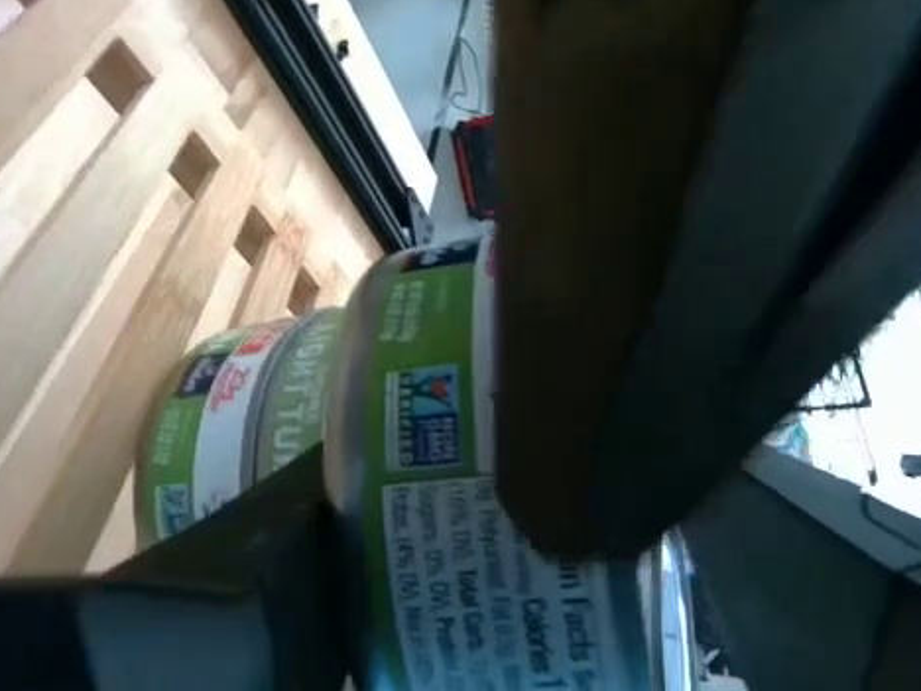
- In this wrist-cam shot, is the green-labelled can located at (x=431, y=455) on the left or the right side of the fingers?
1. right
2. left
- 2. left
